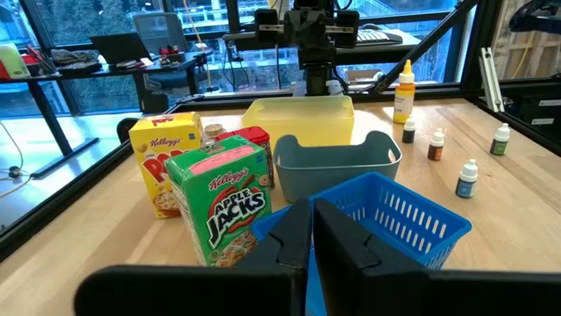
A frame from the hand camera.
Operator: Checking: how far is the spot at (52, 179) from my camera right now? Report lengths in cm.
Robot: 232.1
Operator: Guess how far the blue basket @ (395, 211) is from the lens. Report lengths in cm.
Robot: 29.1
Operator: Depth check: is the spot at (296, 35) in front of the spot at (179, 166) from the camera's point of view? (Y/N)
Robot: N.
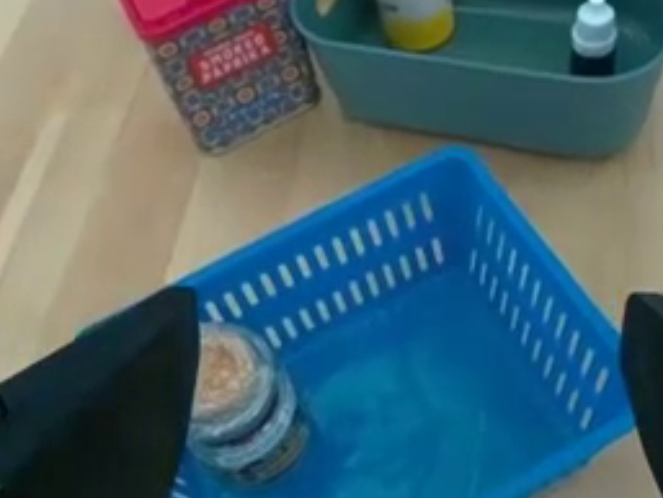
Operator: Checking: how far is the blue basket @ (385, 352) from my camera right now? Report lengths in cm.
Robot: 31.4
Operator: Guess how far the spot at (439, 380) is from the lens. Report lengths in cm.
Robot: 30.4
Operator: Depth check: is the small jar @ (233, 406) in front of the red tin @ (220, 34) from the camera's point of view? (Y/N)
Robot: Y.
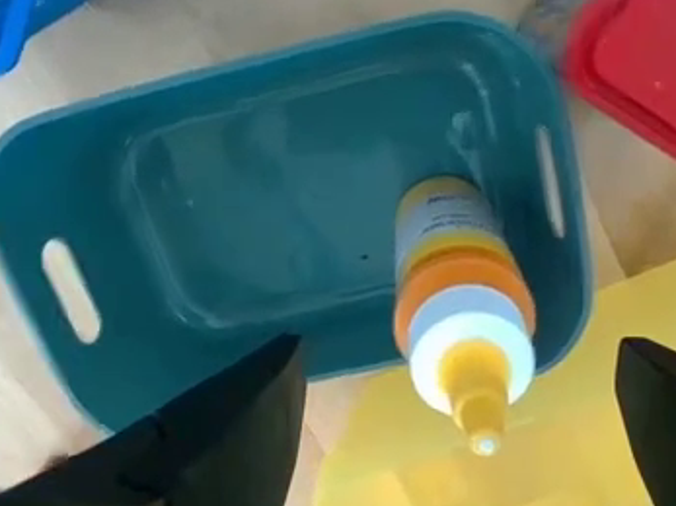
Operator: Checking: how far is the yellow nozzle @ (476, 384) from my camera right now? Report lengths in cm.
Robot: 12.4
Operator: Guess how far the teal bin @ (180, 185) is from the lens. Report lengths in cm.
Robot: 22.8
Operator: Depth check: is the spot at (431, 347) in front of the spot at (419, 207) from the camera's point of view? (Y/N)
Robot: Y.
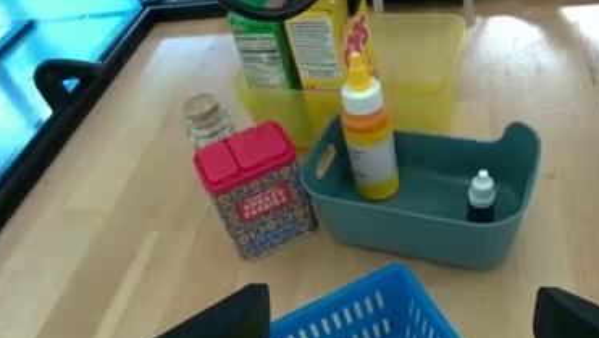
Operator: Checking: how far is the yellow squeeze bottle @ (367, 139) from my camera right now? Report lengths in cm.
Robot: 37.2
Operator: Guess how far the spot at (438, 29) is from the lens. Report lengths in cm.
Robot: 50.3
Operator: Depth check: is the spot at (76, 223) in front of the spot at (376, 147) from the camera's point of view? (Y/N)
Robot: N.
